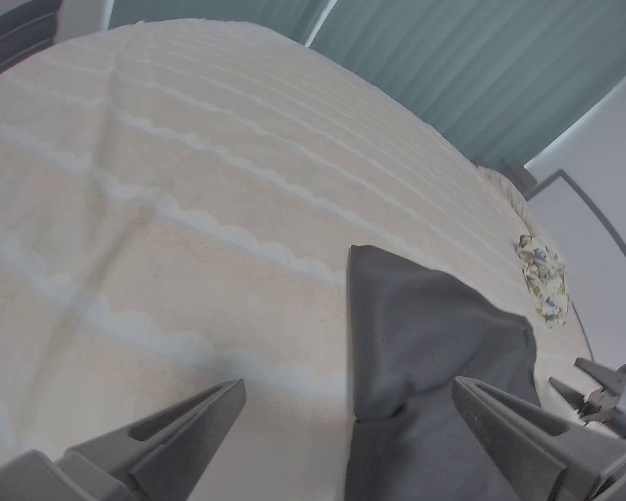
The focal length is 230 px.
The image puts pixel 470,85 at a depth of 1056 mm.
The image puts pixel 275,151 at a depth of 232 mm.
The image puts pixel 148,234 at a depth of 126 mm.
